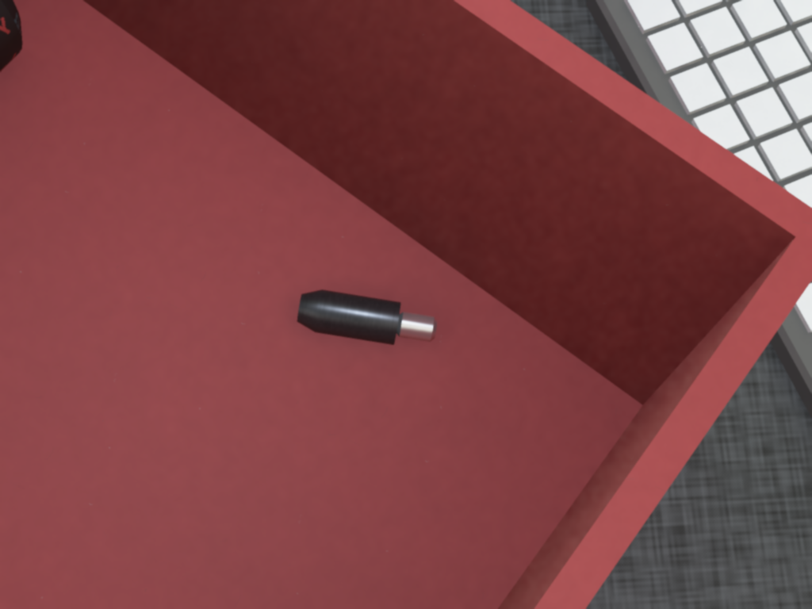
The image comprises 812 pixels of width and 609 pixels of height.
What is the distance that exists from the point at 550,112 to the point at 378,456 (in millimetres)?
164

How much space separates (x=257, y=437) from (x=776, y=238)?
0.694ft

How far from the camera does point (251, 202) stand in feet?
1.75

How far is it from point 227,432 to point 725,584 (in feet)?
0.60

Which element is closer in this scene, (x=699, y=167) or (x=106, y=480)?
(x=699, y=167)

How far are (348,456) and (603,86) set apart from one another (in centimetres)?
18.8

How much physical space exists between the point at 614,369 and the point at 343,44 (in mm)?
156

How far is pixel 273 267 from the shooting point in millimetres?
525

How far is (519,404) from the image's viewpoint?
0.52 meters

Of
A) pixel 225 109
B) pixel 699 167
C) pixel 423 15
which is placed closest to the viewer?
pixel 699 167

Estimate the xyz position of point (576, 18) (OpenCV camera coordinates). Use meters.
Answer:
(0.069, -0.115, 0.572)

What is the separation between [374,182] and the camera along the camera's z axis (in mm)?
513

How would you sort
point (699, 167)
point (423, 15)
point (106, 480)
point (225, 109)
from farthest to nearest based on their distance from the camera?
1. point (225, 109)
2. point (106, 480)
3. point (423, 15)
4. point (699, 167)

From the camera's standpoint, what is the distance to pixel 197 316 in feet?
1.70

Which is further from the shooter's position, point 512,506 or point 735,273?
point 512,506

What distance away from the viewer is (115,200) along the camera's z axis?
52.9 centimetres

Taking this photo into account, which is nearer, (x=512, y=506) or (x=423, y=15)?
(x=423, y=15)

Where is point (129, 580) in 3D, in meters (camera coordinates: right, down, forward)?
(-0.094, 0.094, 0.485)

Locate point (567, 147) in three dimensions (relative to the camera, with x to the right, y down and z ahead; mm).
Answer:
(45, -44, 401)

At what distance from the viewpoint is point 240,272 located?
1.718 feet

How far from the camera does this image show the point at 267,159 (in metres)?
0.54

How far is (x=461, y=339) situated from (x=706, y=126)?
125mm

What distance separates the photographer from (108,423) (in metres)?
0.50
